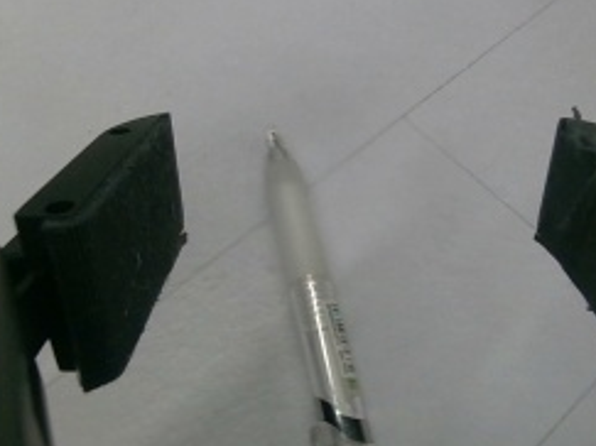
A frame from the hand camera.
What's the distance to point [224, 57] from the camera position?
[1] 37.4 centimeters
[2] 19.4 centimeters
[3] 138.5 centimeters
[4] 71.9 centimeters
2
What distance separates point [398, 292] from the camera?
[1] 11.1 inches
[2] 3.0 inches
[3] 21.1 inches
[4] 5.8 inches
4
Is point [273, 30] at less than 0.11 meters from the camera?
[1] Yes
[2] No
2
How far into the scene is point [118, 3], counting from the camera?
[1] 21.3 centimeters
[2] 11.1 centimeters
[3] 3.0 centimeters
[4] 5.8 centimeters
1
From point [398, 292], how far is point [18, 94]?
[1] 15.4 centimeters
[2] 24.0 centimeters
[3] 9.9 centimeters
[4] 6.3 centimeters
1
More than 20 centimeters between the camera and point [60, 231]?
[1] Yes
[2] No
2
